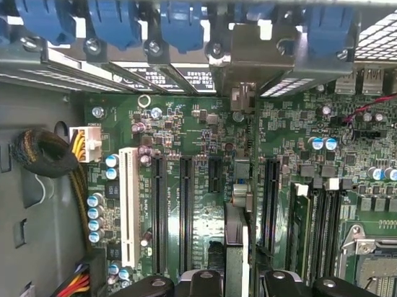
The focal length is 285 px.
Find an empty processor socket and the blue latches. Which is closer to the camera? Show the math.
Empty processor socket: pixel (386, 265), depth ≈ 21.7 cm
Blue latches: pixel (110, 21), depth ≈ 7.8 cm
Depths: 7.8 < 21.7
Closer to the camera: blue latches
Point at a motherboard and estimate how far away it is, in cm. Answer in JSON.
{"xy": [187, 124], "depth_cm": 20.4}
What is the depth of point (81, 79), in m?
0.135
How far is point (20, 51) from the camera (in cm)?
9.2
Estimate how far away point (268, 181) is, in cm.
20.7
